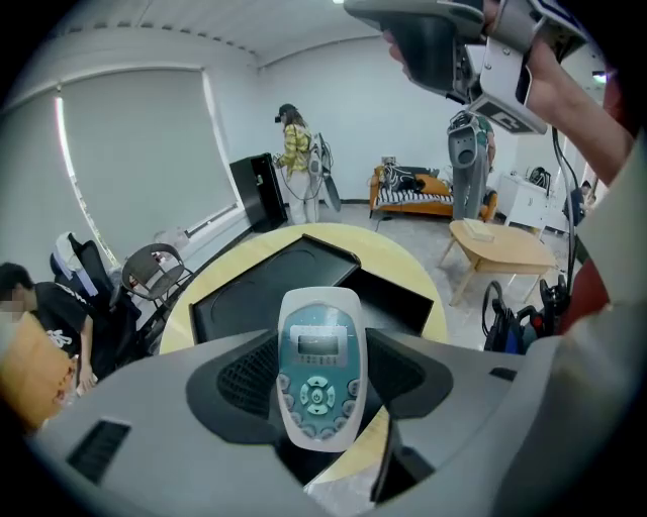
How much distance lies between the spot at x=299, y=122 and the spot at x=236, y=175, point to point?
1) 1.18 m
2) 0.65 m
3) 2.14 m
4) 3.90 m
1) 1.18 m
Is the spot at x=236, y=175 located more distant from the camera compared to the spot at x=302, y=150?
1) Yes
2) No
1) Yes
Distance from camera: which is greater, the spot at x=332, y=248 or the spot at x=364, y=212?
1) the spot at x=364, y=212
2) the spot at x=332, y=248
1) the spot at x=364, y=212
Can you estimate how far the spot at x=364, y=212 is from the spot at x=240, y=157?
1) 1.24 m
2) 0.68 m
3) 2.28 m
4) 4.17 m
3) 2.28 m
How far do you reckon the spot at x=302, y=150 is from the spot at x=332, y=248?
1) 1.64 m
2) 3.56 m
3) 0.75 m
1) 1.64 m
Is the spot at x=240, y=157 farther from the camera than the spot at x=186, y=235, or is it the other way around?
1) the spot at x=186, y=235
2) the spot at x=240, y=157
2) the spot at x=240, y=157
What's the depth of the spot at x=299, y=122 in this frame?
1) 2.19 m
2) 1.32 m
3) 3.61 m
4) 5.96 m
2) 1.32 m
